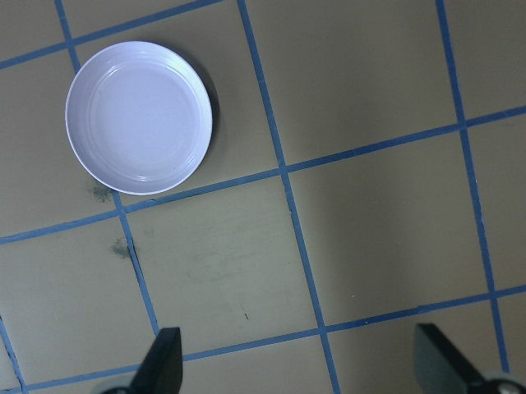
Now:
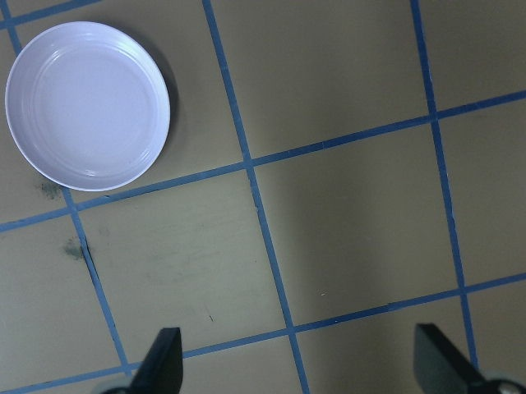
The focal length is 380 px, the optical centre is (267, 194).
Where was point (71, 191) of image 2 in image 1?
[120, 195]
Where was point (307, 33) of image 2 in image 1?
[340, 48]
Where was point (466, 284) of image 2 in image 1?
[496, 288]
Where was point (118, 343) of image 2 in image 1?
hidden
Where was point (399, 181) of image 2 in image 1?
[428, 187]
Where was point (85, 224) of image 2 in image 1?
[132, 225]
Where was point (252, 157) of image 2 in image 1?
[287, 163]
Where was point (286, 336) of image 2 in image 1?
[318, 336]
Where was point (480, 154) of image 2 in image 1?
[509, 161]
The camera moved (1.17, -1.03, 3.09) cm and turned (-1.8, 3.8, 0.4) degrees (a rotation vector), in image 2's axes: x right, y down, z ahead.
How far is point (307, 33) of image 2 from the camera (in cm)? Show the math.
In image 1: (340, 48)
Lens distortion: small
Without the rotation = (340, 48) rotated by (1.8, -3.8, -0.4) degrees = (314, 35)
Parallax in x = 314 - 307 = 7 px, too small to triangulate
Estimated depth ≈ 46.2 cm
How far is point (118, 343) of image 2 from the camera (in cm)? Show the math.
In image 1: hidden, so can't triangulate
Estimated depth ≈ 53.3 cm
